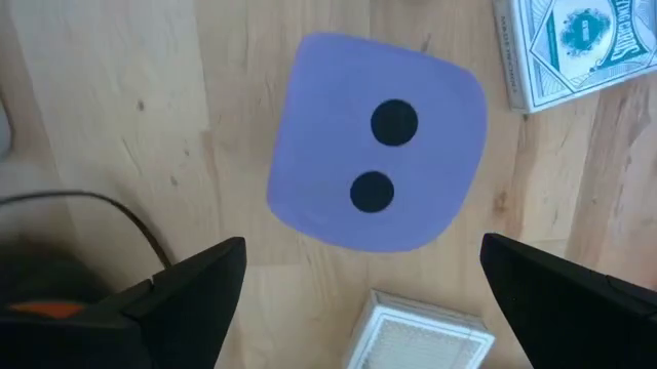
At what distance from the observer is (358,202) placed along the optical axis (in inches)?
5.01

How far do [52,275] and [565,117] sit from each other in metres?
0.312

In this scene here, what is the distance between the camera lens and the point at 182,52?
17.9cm

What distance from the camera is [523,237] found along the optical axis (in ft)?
0.753

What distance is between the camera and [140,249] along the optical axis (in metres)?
0.214

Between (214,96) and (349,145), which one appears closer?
(349,145)

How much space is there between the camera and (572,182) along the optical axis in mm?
219

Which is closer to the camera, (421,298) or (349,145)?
(349,145)

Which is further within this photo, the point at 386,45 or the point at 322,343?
the point at 322,343

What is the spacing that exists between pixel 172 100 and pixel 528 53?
194 mm

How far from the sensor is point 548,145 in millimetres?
209

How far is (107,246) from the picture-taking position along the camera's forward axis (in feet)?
0.696

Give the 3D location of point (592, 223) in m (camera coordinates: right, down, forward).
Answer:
(0.183, 0.025, 0.230)

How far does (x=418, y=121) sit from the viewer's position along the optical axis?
11.9cm

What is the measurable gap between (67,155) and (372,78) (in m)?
0.188

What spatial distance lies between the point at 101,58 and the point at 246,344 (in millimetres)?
207

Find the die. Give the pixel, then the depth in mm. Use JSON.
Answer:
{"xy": [377, 140], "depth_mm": 120}

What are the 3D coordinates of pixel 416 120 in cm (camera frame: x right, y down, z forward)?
(3.0, -2.4, 11.9)
